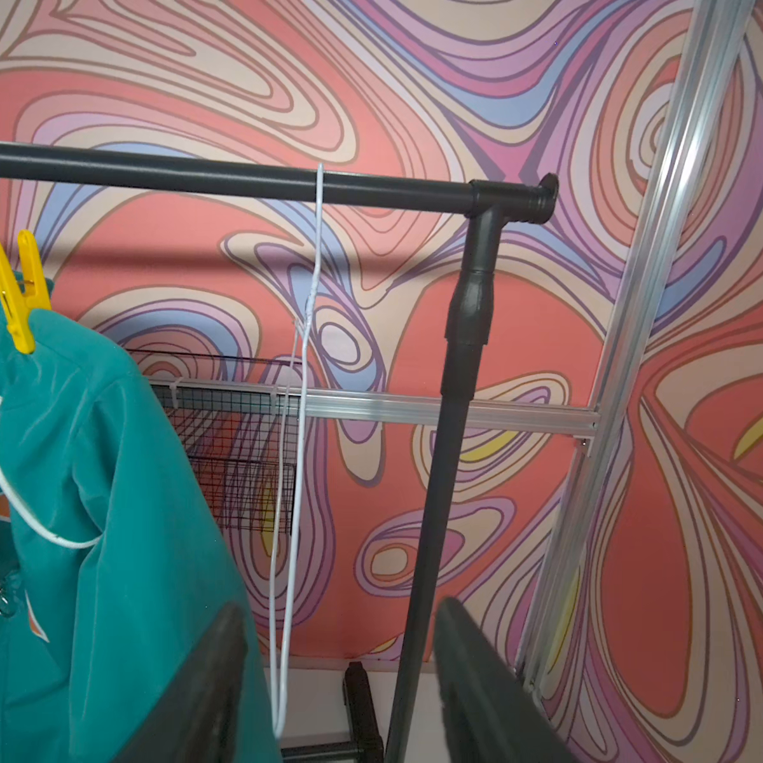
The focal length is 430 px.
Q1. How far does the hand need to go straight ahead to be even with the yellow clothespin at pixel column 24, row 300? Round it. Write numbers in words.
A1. Six inches.

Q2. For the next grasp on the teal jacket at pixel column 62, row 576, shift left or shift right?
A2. Left.

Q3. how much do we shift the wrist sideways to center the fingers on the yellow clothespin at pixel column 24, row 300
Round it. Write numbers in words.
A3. Left by seven inches.

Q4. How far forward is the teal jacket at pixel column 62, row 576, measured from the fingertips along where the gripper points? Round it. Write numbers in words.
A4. Four inches.

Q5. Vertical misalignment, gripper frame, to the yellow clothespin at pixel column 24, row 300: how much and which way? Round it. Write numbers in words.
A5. Up by one inch.

